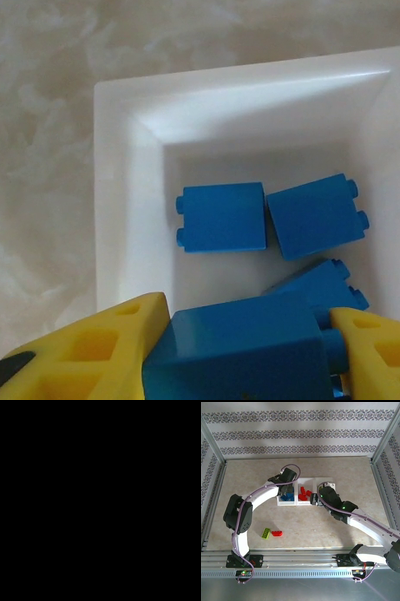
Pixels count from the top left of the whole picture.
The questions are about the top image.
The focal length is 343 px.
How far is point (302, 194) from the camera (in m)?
0.160
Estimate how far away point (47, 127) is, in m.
0.214
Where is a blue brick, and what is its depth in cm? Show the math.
Pixel: (240, 339)
Endpoints: (155, 345), (344, 345)
Size in the image = 344 - 155 = 189 px
Physical size ≈ 3.9 cm
Depth = focal length * physical size / size in the image = 343 * 3.9 / 189 = 7.1 cm
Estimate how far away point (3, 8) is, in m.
0.230
